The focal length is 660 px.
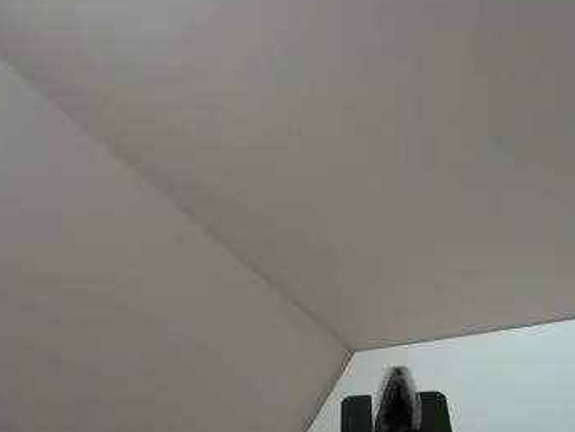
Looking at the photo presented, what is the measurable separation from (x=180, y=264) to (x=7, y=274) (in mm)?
215

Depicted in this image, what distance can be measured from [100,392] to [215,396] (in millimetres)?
155

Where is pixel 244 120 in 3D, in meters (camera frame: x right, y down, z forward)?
(-0.044, -0.100, 0.703)

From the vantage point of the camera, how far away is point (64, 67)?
0.82 m

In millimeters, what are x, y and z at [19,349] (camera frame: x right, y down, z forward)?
(-313, 157, 820)

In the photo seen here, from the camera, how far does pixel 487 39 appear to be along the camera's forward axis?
446mm

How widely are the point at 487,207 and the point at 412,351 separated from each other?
0.36 meters

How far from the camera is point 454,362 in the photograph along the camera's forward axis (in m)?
0.79

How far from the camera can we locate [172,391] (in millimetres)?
901

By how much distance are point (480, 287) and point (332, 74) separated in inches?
11.78

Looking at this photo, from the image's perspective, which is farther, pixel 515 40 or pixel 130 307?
pixel 130 307

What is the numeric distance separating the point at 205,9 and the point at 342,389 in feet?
2.06

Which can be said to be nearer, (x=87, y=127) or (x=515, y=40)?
(x=515, y=40)

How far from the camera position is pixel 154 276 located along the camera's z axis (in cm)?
92.0

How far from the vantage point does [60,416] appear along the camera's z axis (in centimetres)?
82.6

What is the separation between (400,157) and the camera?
60.4 cm

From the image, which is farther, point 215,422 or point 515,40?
point 215,422

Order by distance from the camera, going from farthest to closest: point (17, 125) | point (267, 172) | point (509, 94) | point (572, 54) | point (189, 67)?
point (17, 125), point (267, 172), point (189, 67), point (509, 94), point (572, 54)

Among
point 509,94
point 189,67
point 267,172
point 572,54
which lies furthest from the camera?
point 267,172

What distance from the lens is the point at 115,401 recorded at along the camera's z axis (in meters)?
0.86

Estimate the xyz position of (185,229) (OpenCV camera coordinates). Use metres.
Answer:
(-0.142, 0.019, 0.964)

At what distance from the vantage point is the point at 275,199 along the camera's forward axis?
798mm

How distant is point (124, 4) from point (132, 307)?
1.341 feet
